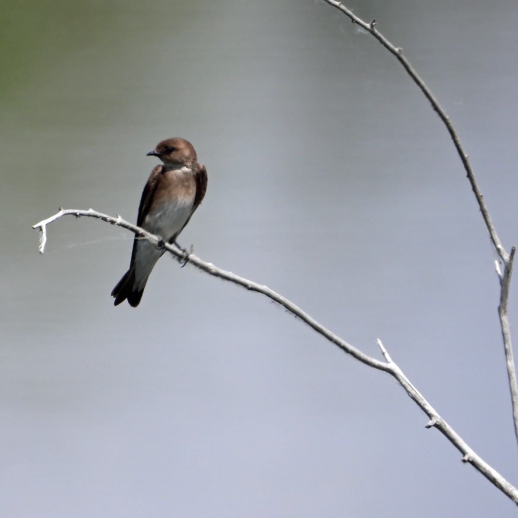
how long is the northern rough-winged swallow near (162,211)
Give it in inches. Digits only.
5

